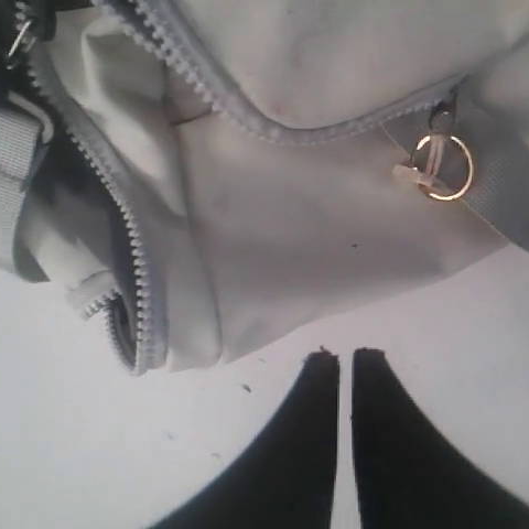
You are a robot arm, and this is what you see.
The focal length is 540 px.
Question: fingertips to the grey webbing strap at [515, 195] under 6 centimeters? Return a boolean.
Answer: False

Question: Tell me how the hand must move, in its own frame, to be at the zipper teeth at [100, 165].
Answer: 8.6 centimeters left; 2.8 centimeters up; 9.2 centimeters forward

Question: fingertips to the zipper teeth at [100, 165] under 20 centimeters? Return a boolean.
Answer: True

